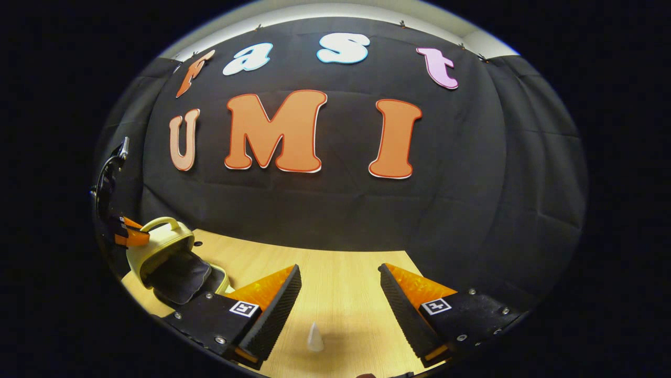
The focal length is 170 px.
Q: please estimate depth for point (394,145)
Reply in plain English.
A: The depth is 51.3 cm.
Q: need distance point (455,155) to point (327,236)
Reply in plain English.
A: It's about 63.8 cm.
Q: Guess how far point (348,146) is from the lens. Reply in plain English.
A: 51.7 cm.
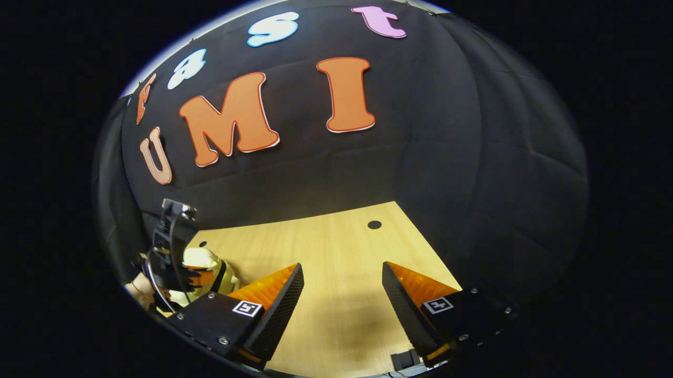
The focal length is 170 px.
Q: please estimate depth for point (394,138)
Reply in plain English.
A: The depth is 55.7 cm.
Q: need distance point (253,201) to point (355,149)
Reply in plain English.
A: It's about 47.3 cm.
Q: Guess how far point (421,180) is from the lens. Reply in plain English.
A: 65.1 cm.
